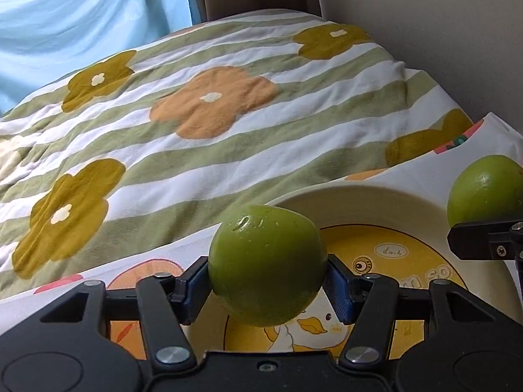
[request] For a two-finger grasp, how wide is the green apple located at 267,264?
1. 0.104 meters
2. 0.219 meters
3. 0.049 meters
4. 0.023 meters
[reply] 3
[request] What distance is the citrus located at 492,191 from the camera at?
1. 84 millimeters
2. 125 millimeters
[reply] 2
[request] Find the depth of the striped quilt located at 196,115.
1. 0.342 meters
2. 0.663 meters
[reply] 2
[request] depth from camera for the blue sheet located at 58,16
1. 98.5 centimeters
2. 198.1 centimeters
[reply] 1
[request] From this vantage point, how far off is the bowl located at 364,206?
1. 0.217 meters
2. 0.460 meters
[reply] 1
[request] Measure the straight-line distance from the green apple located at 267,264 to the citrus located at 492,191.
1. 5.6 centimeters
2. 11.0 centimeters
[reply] 2
